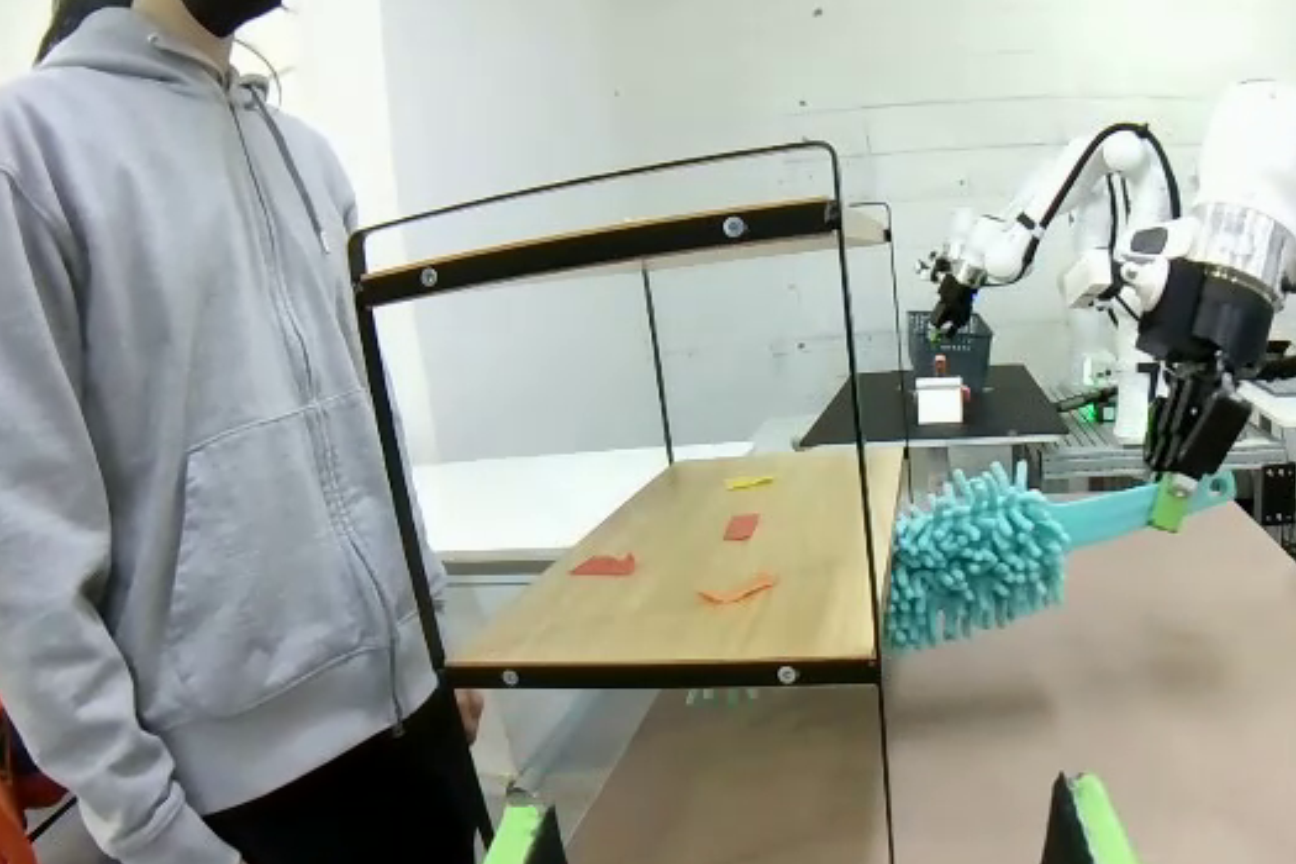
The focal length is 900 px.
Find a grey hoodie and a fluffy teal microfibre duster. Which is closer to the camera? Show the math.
Grey hoodie: at (171, 531), depth: about 48.4 cm
Fluffy teal microfibre duster: at (983, 549), depth: about 55.6 cm
Depths: 48.4 < 55.6
Closer to the camera: grey hoodie
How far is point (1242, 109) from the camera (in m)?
0.528
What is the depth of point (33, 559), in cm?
38.1
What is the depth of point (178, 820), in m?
0.442
